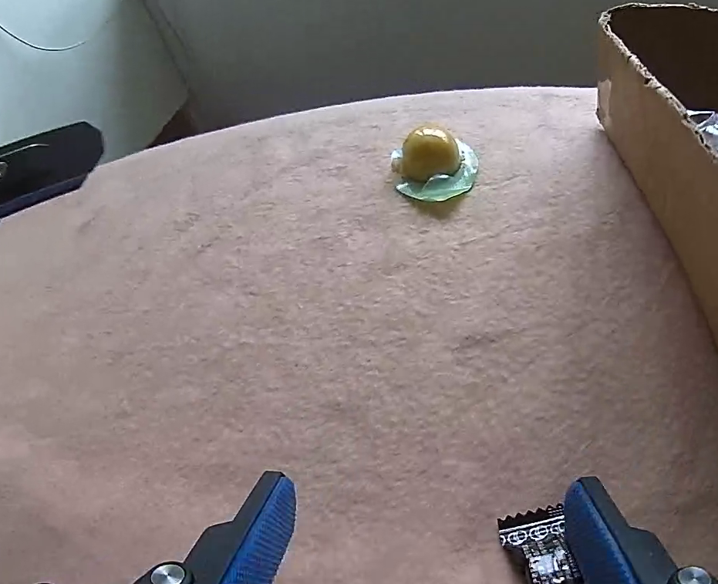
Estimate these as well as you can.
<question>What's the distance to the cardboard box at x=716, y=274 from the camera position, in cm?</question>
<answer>About 11.1 cm.</answer>
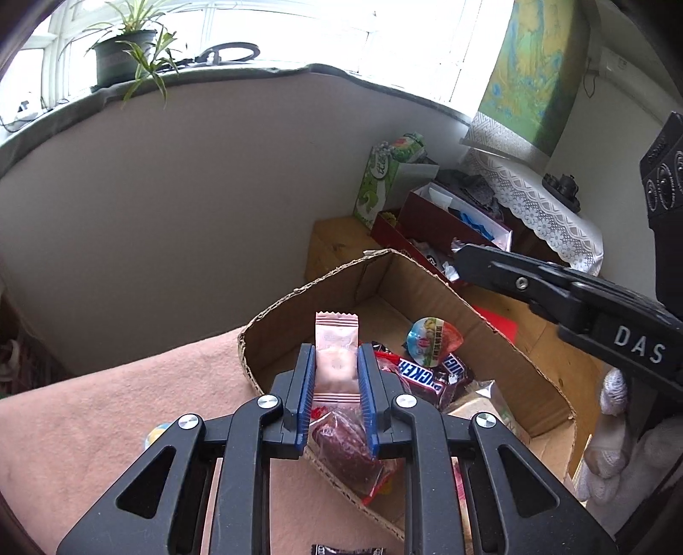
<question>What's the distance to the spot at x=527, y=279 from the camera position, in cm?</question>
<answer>About 8.4 cm.</answer>
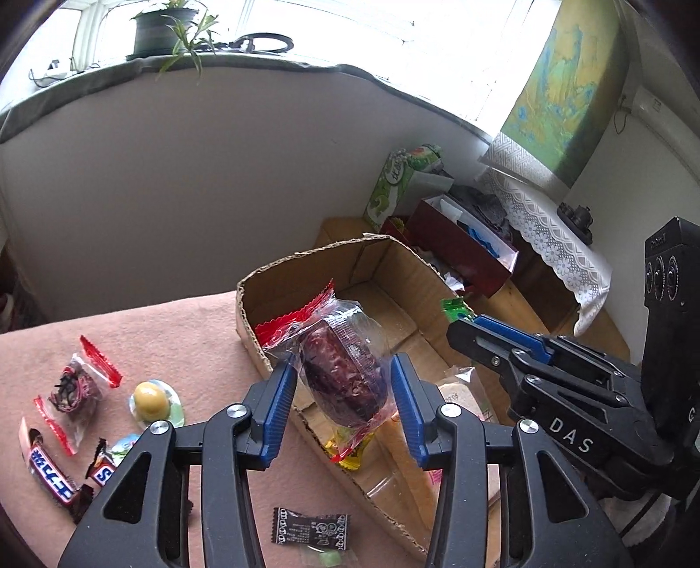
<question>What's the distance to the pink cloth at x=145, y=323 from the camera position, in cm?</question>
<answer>About 18.4 cm.</answer>
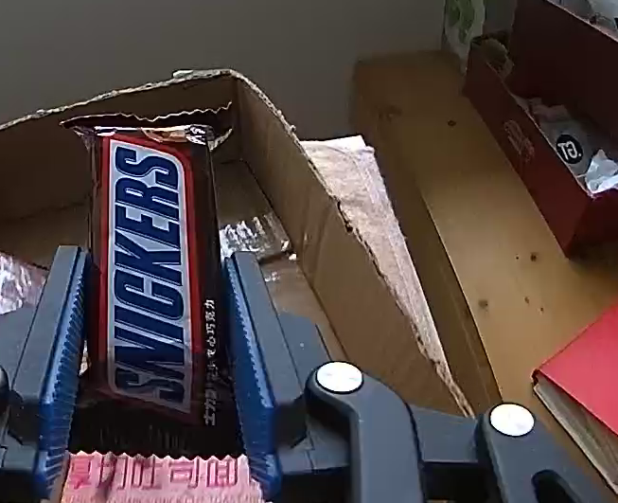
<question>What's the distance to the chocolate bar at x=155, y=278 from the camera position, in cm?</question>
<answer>About 11.0 cm.</answer>
